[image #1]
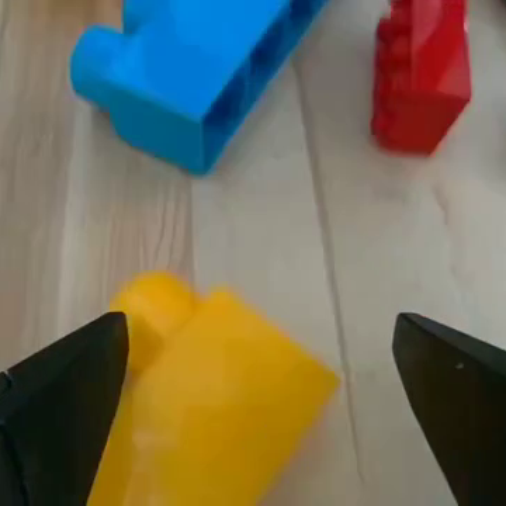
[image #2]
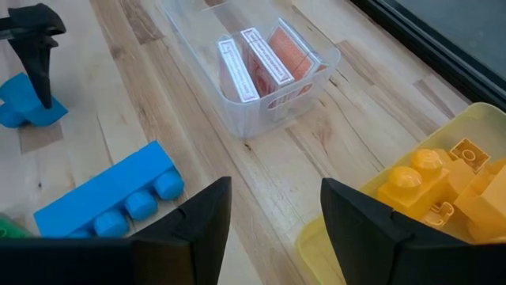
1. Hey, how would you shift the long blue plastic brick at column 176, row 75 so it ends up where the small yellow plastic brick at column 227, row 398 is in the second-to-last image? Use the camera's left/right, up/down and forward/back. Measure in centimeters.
right by 1.6, down by 9.1, back by 4.1
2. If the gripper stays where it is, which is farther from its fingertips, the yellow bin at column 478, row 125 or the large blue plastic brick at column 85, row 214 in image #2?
yellow bin
